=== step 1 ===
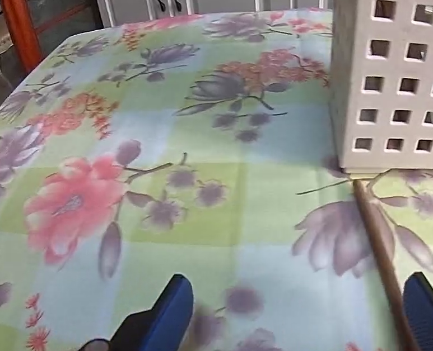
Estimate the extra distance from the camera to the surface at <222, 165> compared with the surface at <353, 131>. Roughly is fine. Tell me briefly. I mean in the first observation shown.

Around 4 centimetres deeper.

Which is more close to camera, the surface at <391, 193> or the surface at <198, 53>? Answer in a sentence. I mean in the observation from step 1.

The surface at <391, 193> sits closer.

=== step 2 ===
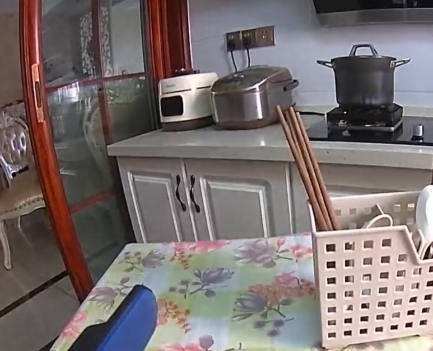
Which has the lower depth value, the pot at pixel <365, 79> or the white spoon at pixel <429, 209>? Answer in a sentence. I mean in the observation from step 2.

The white spoon is nearer the lens.

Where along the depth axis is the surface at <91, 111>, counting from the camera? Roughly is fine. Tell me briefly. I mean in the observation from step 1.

Depth: 28 centimetres.

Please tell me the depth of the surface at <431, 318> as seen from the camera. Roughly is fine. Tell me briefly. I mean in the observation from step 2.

Close to 29 centimetres.

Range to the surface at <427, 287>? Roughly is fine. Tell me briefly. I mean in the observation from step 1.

Somewhere near 9 centimetres.

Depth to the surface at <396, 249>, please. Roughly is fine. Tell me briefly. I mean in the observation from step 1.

14 centimetres from the camera.

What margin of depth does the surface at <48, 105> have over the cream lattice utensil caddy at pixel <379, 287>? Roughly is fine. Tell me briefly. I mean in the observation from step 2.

Around 98 centimetres deeper.

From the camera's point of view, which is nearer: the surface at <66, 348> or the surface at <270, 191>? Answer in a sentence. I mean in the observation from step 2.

The surface at <66, 348> is nearer the lens.

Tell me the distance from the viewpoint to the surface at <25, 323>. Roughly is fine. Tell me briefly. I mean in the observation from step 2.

Around 158 centimetres.

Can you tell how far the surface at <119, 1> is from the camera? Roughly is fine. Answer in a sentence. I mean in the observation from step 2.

It's roughly 148 centimetres from the lens.

